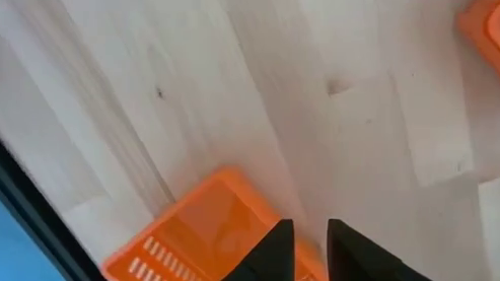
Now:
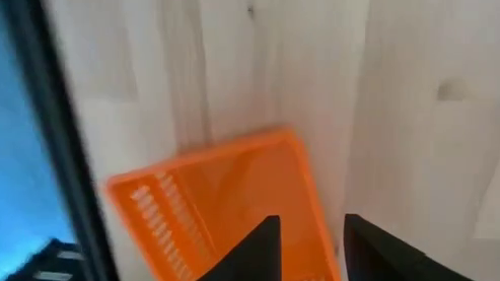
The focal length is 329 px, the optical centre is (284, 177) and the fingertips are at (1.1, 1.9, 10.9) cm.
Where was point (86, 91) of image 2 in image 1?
[65, 205]
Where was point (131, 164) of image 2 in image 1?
[122, 246]
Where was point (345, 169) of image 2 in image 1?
[292, 180]
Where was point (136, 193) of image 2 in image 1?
[132, 265]
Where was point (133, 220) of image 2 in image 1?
out of view
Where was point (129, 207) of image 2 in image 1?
[129, 279]
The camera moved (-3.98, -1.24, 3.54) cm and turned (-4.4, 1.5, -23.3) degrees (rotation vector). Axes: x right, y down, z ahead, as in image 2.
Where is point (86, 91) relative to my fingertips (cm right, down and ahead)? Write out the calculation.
In image 1: (65, 205)
Lens distortion: small
Corrected for the turn = (65, 205) rotated by (4.4, -1.5, 23.3) degrees = (63, 88)
Shift in x = 63 − 86 = -23 px
Pixels from centre = 63 − 284 = -221 px
Depth = (focal length × move right − pixels from centre × move ahead) / shift = (329 × (-3.98) − (-221) × 3.54) / (-23) = (-1309.42 − (-782.34)) / (-23) = -527.08 / (-23) = 22.9 cm
Right of the camera ≈ -13.9 cm
Down from the camera ≈ -6.1 cm
From the fingertips = (right, down, depth) − fingertips = (-13.9, -6.1, 22.9) − (1.1, 1.9, 10.9) = (-15.0, -8.0, 12.0) cm
Between the fingers? no
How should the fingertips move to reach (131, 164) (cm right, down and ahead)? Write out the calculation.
In image 1: (122, 246)
Lens distortion: small
Corrected for the turn = (122, 246) rotated by (4.4, -1.5, 23.3) degrees = (103, 150)
Shift in x = 103 − 131 = -28 px
Pixels from centre = 103 − 284 = -181 px
Depth = (focal length × move right − pixels from centre × move ahead) / shift = (329 × (-3.98) − (-181) × 3.54) / (-28) = (-1309.42 − (-640.74)) / (-28) = -668.68 / (-28) = 23.9 cm
Right of the camera = (x − centre x) × depth / focal length = (131 − 284) × 23.9 / 329 = -11.1 cm
Down from the camera = (y − centre y) × depth / focal length = (164 − 177) × 23.9 / 329 = -0.9 cm
From the fingertips = (right, down, depth) − fingertips = (-11.1, -0.9, 23.9) − (1.1, 1.9, 10.9) = (-12.2, -2.8, 13.0) cm
Between the fingers? no
